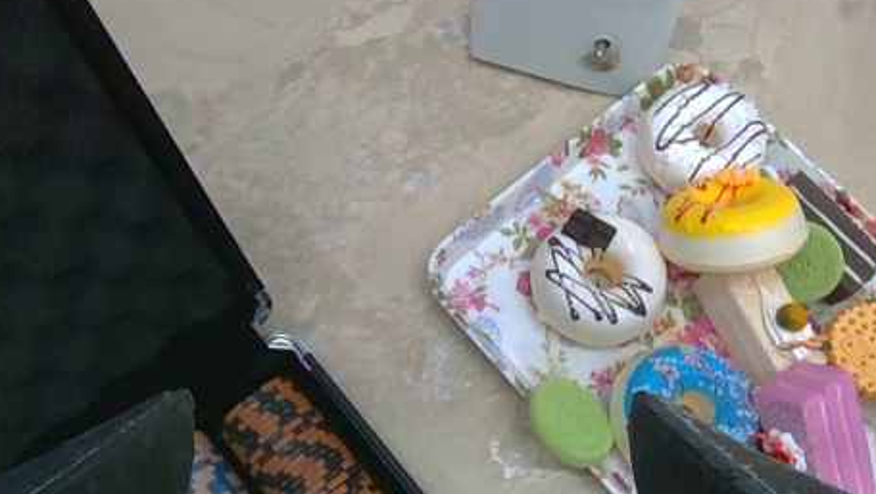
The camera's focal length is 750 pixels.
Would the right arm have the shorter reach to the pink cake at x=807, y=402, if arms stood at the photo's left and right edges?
yes
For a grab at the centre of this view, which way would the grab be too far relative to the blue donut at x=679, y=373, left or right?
left
